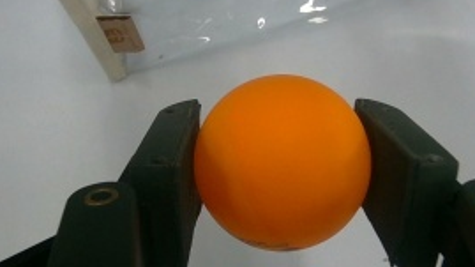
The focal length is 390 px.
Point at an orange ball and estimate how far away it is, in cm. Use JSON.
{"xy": [283, 152], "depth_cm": 8.4}
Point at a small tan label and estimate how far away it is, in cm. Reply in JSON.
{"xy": [117, 25], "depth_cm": 19.8}
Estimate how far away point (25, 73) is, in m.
0.256
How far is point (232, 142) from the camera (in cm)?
8.7
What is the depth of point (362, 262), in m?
0.210
